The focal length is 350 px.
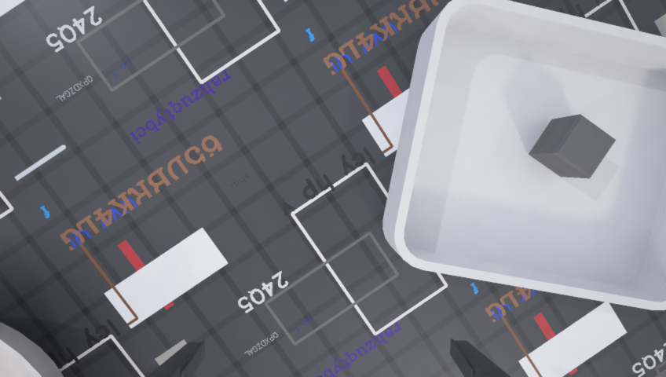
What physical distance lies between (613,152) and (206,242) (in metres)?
0.30

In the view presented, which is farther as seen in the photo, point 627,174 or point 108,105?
point 627,174

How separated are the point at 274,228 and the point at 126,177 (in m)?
0.11

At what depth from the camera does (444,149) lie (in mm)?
253

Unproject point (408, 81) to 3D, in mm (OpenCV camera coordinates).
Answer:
(53, -76, 251)

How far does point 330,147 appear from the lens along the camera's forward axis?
25.1 centimetres

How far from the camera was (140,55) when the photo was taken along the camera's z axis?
0.24 metres

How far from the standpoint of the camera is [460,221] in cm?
25.7

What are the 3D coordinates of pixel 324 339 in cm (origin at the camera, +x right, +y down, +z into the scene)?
(-0.6, 11.1, 26.1)

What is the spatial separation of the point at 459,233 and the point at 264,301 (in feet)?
0.49

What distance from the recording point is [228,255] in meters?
0.25

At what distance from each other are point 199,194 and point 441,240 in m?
0.18

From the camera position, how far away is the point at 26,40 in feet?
0.77

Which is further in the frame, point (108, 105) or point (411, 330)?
point (411, 330)

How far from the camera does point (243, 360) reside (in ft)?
0.85

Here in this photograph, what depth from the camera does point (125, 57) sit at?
0.782ft

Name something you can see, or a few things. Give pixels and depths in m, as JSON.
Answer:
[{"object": "cube", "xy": [572, 147], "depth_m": 0.227}, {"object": "tray", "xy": [494, 174], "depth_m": 0.256}]
